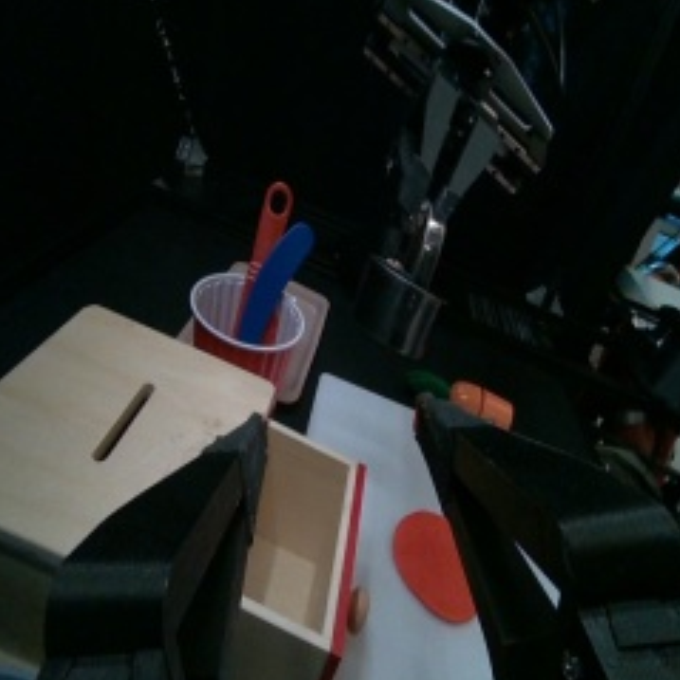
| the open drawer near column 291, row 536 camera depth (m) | 0.314 |
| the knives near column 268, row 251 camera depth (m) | 0.393 |
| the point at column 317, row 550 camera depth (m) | 0.316 |
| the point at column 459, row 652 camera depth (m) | 0.325 |
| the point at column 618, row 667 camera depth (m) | 0.065 |
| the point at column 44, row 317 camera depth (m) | 0.458 |
